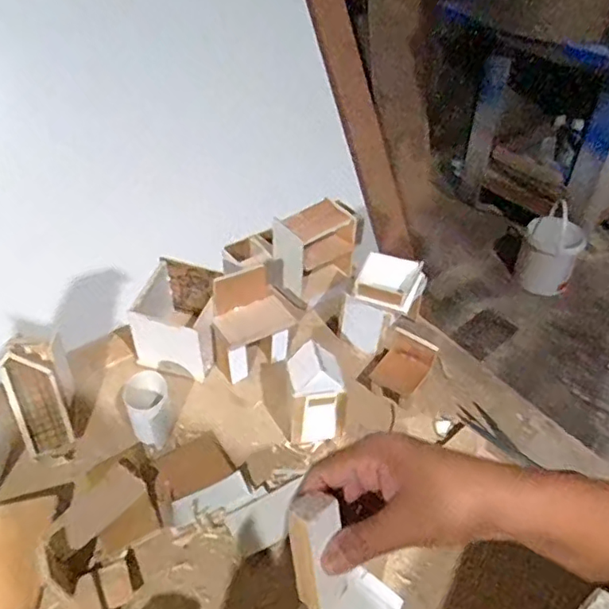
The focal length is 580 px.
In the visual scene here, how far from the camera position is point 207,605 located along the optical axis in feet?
1.517

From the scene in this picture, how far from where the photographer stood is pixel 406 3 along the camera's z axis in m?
1.805

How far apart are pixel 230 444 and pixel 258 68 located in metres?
0.904

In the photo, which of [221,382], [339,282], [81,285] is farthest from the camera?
[81,285]

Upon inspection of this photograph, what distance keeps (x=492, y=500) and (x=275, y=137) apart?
1058 millimetres

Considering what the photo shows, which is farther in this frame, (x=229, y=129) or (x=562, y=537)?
(x=229, y=129)

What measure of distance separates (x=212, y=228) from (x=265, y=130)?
0.250m

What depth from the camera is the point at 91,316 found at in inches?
40.08

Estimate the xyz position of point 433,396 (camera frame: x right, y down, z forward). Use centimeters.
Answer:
(13.5, 9.6, 60.5)

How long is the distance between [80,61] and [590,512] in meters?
1.210

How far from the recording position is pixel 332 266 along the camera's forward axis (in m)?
0.724

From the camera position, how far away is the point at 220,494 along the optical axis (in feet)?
1.723

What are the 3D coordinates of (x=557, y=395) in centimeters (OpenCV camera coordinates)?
(69.9, 25.1, 159.4)

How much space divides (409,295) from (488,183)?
1727mm

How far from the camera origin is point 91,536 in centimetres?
47.9

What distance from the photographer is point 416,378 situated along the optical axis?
1.987 ft

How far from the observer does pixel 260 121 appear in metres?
1.315

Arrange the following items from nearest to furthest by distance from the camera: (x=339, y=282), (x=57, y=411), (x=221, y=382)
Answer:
(x=57, y=411) → (x=221, y=382) → (x=339, y=282)

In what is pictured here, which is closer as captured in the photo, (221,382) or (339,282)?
(221,382)

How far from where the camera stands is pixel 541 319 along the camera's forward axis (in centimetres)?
175.2

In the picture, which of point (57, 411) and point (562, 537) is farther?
point (57, 411)

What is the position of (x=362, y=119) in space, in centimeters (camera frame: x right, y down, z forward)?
(17.6, -55.7, 174.0)

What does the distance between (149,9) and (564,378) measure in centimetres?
136.8
